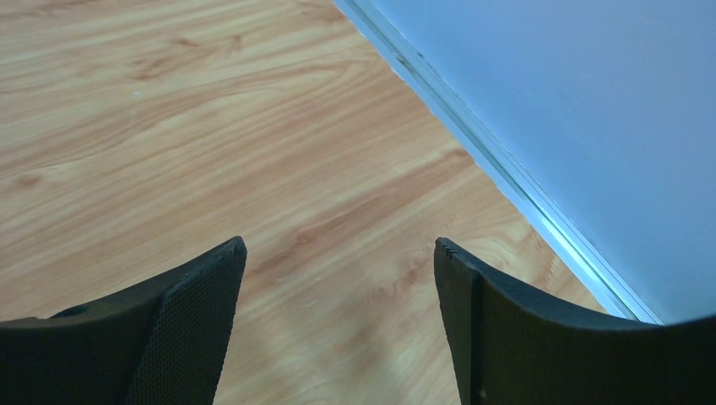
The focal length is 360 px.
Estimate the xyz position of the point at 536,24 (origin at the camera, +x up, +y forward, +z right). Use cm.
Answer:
(13.8, 28.1, 14.2)

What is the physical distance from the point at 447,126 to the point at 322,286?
17.8cm

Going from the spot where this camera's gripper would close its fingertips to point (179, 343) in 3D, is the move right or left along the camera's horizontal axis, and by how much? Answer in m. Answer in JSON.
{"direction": "left", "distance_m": 0.039}

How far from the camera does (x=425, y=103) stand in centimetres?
31.3

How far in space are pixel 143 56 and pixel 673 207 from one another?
402mm

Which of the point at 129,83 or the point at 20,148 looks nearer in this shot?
the point at 20,148

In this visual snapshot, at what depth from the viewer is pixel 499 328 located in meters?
0.083

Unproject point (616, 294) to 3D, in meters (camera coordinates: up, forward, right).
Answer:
(-0.075, 0.284, 0.207)

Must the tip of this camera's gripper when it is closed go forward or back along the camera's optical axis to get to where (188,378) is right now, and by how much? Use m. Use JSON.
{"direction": "back", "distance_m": 0.052}

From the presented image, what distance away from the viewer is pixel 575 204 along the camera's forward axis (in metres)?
0.321

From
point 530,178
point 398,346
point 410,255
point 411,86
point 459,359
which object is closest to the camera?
point 459,359

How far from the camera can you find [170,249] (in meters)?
0.205

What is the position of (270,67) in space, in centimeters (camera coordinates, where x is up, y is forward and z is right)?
(10.4, 28.2, -6.5)

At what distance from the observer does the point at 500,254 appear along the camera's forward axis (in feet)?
0.811

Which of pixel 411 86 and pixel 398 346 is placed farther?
pixel 411 86

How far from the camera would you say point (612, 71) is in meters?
0.254

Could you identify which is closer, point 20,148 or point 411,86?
point 20,148

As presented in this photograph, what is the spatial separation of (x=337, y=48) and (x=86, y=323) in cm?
28.8

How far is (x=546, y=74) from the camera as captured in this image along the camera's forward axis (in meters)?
0.293

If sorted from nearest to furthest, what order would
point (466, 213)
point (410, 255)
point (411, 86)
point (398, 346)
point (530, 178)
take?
point (398, 346)
point (410, 255)
point (466, 213)
point (411, 86)
point (530, 178)

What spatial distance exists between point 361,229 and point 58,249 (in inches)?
6.66

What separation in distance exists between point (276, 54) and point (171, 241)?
6.61 inches

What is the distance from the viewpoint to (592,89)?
27.0cm

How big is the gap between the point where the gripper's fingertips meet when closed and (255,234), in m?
0.089

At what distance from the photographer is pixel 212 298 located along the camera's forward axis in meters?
0.113

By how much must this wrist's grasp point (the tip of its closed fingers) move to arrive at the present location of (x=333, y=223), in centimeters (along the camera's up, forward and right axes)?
(0.5, 8.4, -0.8)

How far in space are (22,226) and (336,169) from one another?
0.592 feet
